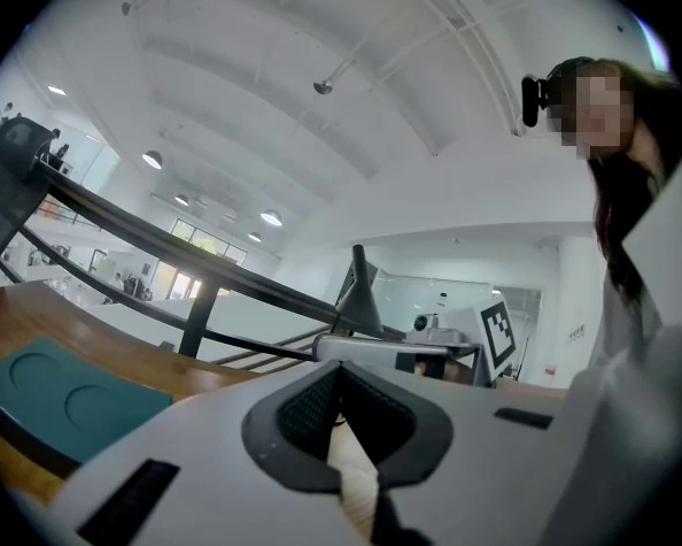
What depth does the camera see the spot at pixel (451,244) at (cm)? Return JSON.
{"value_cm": 332.9}

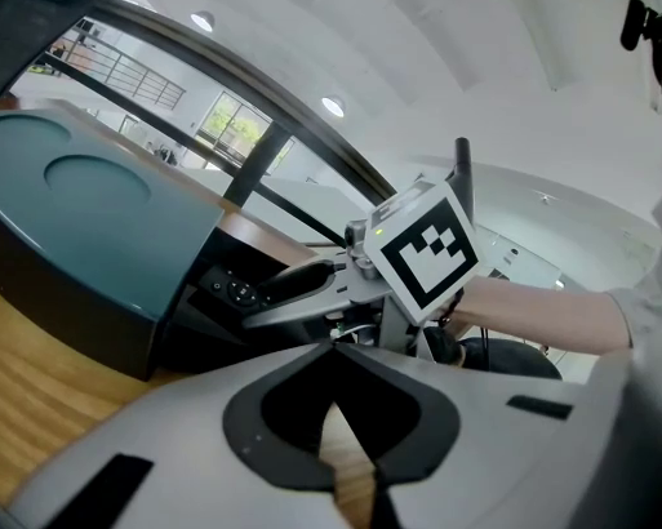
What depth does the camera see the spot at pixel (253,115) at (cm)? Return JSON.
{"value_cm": 525.8}

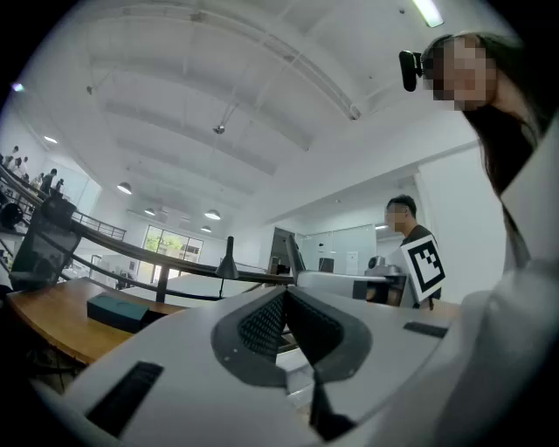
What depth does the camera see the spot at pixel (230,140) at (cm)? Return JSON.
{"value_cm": 286.6}

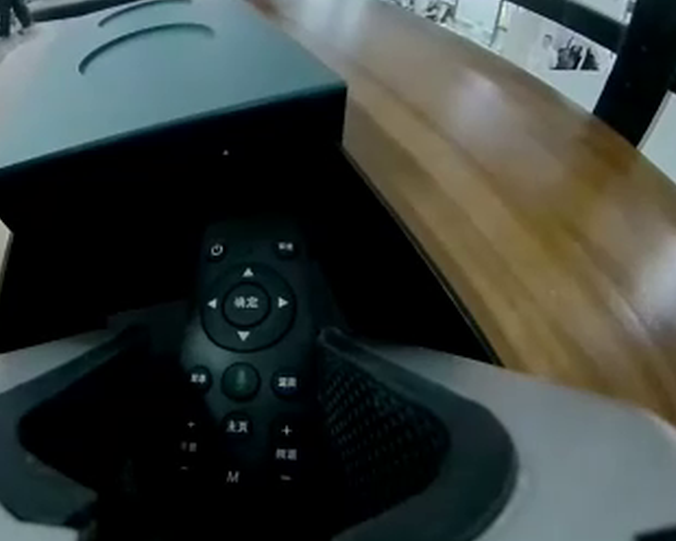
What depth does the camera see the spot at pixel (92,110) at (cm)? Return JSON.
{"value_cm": 9.6}

